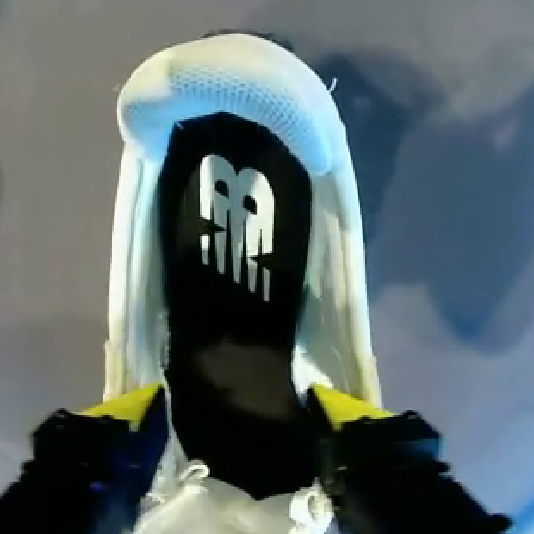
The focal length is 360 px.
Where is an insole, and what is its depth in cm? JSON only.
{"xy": [235, 190], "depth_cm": 13.6}
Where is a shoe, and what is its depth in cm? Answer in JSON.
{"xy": [238, 273], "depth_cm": 14.6}
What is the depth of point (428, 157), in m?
0.17
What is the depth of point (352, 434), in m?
0.08
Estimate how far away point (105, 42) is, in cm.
16.0
